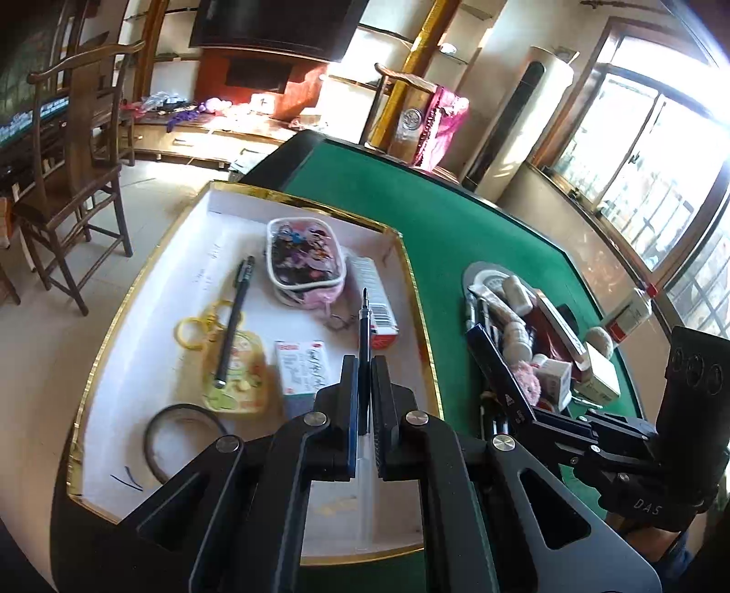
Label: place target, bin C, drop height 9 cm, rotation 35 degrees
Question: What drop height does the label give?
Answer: 9 cm

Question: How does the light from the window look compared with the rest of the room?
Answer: The window is very bright and partly washed out, while parts of the room are darker.

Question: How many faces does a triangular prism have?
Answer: A triangular prism has five faces.

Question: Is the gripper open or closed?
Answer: Nearly closed, around a pen

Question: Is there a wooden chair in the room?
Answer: Yes, there is a wooden chair at the left side of the room.

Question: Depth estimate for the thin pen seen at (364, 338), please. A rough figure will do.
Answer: 13 cm

